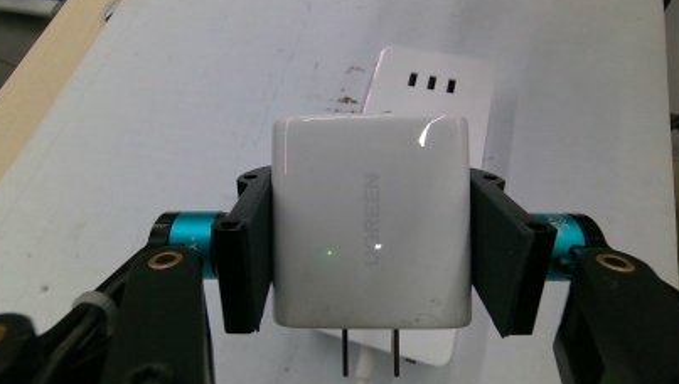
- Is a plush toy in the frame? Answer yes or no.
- No.
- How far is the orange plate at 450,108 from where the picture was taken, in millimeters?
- I don't see the orange plate anywhere in the frame.
- Tell me the depth offset from the spot at pixel 297,297 to the spot at pixel 481,56. I need it in millimeters.
- 221 millimeters.
- Is a charger visible? Answer yes or no.
- Yes.
- What distance is there between the spot at pixel 492,105 and the spot at pixel 578,179, in millimeters?
- 82 millimeters.
- Point to the strip, then give the depth in millimeters.
- 423,83, 267 millimeters
